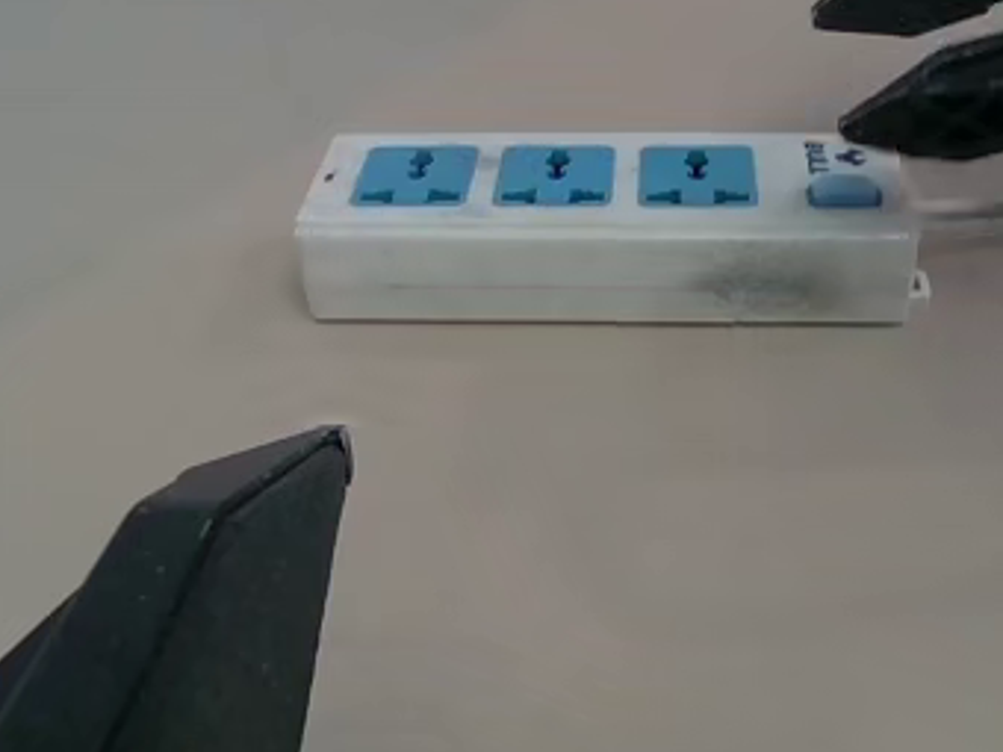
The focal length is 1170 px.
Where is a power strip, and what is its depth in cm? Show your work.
Location: (777, 231)
Edges: (299, 228), (918, 228)
Span in the image = 918 − 299 = 619 px
True span ≈ 17.2 cm
Depth = focal length × true span / span in the image = 1170 × 17.2 / 619 = 32.5 cm
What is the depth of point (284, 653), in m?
0.085
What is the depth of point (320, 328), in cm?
34.3
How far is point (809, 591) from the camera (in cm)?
26.3
